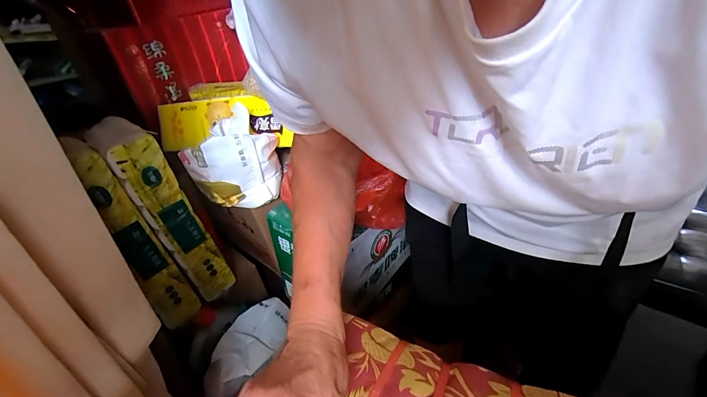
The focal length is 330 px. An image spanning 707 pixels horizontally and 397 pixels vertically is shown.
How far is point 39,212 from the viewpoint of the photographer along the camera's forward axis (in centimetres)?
38.4

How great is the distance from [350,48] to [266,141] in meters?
0.516

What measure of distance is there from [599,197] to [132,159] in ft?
2.381

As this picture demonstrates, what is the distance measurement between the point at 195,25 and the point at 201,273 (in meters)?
0.655

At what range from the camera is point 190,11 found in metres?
0.865

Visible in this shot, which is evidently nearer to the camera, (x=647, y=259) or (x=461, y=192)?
(x=461, y=192)

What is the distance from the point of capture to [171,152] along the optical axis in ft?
2.719

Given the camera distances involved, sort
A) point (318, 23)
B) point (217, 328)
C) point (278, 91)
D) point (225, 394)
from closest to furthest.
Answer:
point (318, 23) → point (278, 91) → point (225, 394) → point (217, 328)

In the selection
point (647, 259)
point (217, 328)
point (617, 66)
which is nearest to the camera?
point (617, 66)

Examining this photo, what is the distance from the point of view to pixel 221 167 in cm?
67.3

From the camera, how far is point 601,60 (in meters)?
0.162

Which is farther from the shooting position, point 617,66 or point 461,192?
point 461,192

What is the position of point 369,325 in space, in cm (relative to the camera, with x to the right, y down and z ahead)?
(1.8, 14.1, 36.7)

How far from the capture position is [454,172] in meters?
0.271

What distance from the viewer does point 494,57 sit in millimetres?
157

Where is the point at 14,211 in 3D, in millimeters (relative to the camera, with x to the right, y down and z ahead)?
(-366, 14, 355)

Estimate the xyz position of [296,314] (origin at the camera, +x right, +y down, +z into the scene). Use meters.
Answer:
(-0.051, 0.103, 0.292)

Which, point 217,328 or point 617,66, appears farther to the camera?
point 217,328

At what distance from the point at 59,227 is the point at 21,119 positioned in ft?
0.432

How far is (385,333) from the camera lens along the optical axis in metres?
0.359

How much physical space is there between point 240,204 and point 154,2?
0.544 metres

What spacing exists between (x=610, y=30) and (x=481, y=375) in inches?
11.68

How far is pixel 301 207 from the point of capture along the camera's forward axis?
337mm
